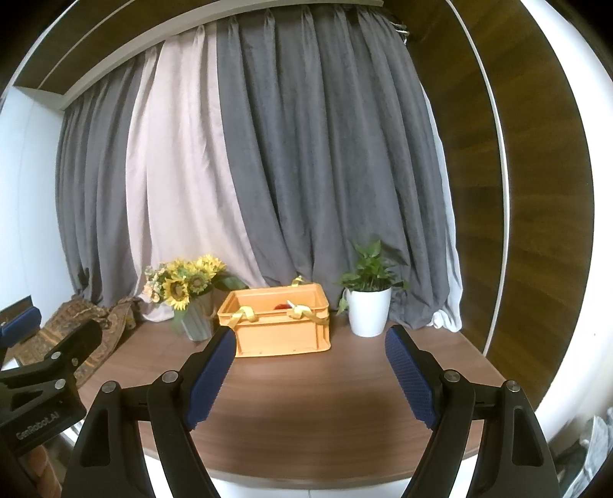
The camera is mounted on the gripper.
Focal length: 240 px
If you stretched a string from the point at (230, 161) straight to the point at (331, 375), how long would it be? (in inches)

roughly 29 in

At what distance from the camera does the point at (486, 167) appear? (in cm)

43 cm or so.

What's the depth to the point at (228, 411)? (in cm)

Close to 41 cm.

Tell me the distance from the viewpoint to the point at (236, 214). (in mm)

813 mm or so.

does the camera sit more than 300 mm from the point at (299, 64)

Yes.

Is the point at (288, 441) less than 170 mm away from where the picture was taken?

No.

